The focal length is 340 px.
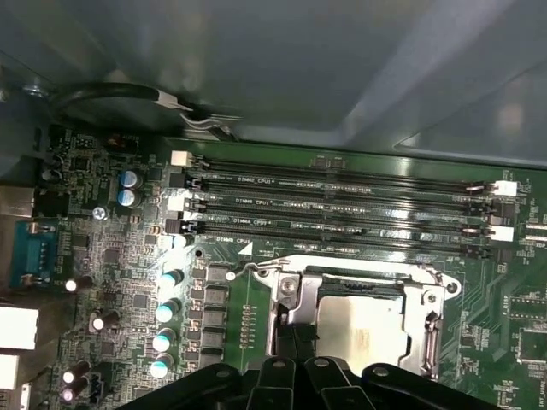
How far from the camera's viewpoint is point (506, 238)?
151 mm

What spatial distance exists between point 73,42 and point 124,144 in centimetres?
7.4

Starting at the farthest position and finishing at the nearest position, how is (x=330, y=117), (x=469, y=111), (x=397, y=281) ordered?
(x=397, y=281)
(x=330, y=117)
(x=469, y=111)

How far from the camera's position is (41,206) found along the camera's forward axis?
5.78 inches

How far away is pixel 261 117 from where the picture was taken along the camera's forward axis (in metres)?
0.143

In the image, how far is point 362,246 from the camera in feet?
0.544

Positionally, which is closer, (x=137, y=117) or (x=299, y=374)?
(x=299, y=374)

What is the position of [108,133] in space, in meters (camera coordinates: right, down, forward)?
(-0.073, -0.034, 0.151)

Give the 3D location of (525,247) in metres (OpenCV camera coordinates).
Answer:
(0.128, 0.019, 0.169)

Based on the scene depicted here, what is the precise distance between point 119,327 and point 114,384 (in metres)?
0.028

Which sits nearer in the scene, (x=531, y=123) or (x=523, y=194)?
(x=531, y=123)

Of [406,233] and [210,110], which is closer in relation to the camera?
[210,110]

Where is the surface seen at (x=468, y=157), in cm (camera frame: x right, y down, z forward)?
(9.5, -2.5, 16.2)

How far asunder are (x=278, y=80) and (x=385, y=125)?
48 mm

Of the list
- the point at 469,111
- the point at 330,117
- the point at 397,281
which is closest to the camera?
the point at 469,111

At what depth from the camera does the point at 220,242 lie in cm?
16.6

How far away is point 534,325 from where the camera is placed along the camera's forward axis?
168mm

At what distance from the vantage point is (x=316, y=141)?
16.5 cm

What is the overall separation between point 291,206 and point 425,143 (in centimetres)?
6.6

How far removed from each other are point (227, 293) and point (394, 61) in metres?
0.124

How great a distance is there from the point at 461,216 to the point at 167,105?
14.4 cm

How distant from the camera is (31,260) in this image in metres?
0.155

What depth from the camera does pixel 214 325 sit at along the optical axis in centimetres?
16.3
